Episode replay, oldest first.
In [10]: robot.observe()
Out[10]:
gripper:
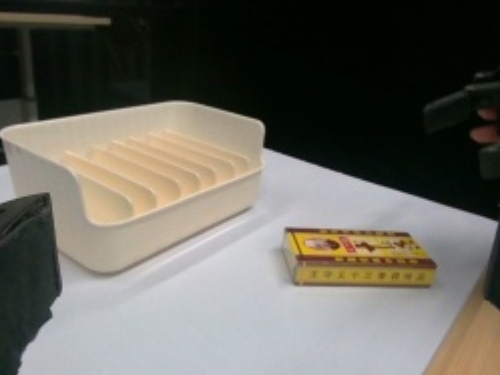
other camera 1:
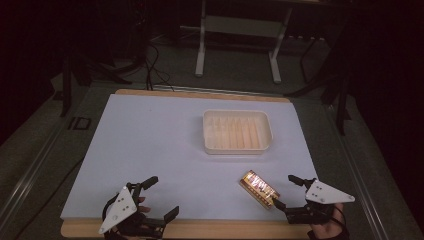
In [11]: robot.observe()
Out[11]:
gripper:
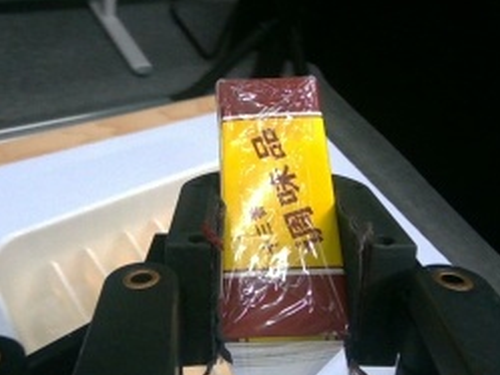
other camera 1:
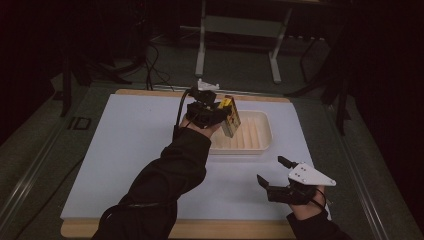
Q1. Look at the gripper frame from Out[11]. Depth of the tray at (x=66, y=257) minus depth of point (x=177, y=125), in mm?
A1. about -209mm

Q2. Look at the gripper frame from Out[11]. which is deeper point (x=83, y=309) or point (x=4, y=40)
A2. point (x=4, y=40)

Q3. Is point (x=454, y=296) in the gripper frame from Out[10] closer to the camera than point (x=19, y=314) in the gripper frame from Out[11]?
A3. no

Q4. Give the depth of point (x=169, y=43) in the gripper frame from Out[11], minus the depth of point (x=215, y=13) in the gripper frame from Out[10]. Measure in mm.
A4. 446mm

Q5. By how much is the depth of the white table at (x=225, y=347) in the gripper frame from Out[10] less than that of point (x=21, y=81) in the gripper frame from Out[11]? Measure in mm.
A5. 1100mm

